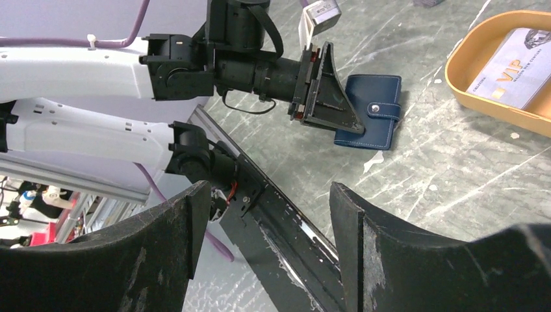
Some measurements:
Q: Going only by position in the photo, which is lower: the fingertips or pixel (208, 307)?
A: Pixel (208, 307) is lower in the photo.
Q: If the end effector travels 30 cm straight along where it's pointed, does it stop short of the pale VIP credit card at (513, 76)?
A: No.
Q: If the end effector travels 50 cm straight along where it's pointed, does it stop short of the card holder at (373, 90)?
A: No.
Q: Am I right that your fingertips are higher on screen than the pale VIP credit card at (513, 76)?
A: No.
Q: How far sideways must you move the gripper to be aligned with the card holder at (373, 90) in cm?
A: I'd say 13.4 cm right.
